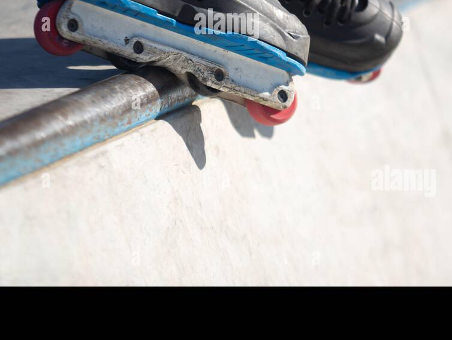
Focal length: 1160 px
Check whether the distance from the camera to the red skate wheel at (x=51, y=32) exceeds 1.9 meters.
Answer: no
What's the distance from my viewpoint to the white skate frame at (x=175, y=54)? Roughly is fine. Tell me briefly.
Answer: It's about 1.3 meters away.
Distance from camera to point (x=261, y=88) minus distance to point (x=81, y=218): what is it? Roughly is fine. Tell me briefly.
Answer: By about 0.2 meters.
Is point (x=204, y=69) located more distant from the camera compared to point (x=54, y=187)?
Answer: yes
